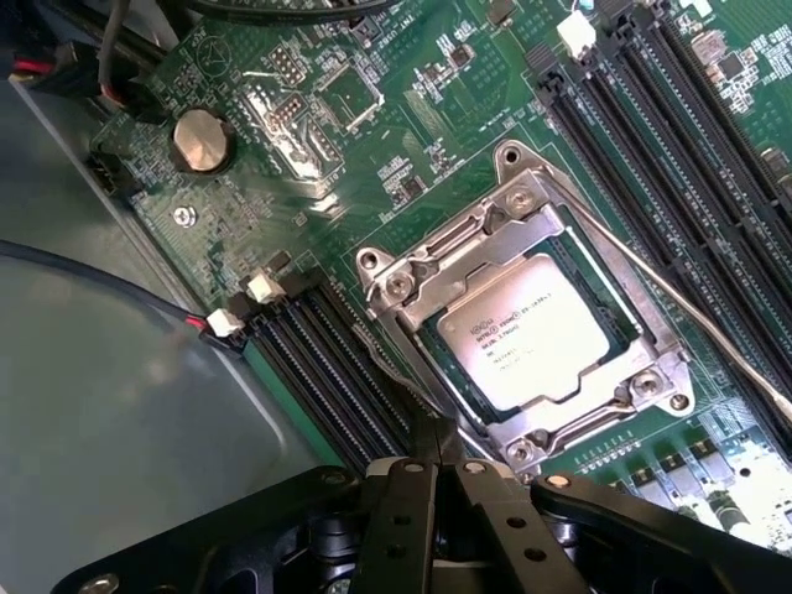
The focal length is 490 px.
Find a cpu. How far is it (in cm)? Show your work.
Pixel: (526, 334)
Edges: (470, 378), (581, 297)
Size in the image = √((581 − 470)² + (378 − 297)²) = 137 px
Real size ≈ 4.3 cm
Depth = focal length × real size ÷ size in the image = 490 × 4.3 ÷ 137 = 15.4 cm
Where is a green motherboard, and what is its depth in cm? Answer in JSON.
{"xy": [410, 149], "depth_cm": 15.5}
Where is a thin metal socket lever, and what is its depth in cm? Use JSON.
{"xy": [693, 311], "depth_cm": 13.9}
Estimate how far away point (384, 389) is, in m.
0.17
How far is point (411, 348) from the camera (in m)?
0.17
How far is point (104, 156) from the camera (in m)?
0.17
